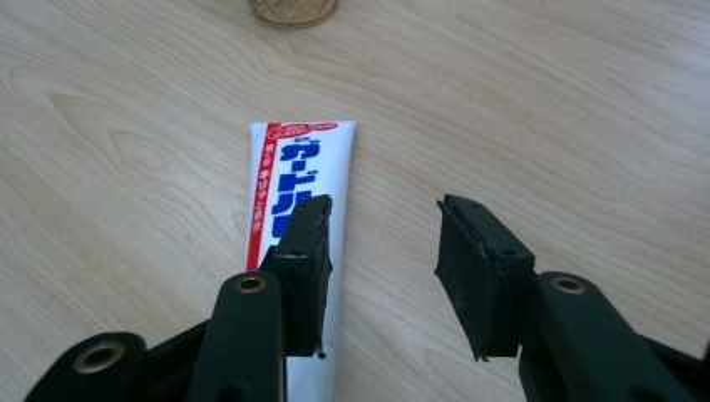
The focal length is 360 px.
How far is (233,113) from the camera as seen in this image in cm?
22.6

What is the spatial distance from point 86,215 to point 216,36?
0.151 m

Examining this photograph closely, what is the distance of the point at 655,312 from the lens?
0.562 ft

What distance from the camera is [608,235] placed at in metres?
0.190

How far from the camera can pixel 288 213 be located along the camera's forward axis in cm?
16.2

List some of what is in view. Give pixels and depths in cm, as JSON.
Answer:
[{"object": "tube", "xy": [288, 186], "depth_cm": 17.2}]

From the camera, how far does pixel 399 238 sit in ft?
0.616

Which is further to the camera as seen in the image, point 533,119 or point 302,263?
point 533,119

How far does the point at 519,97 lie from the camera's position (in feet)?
0.771

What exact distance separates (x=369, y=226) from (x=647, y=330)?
0.138 meters

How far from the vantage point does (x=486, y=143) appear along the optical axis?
0.714 ft

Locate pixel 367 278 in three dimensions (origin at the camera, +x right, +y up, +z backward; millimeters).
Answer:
(7, -37, -177)

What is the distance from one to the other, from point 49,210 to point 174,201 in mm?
66

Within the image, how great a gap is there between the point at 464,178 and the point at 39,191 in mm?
236

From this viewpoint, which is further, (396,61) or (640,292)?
(396,61)

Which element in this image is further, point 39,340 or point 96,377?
point 39,340

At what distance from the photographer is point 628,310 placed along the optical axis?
172 mm

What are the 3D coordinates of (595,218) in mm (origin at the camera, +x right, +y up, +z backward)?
(131, -9, -195)
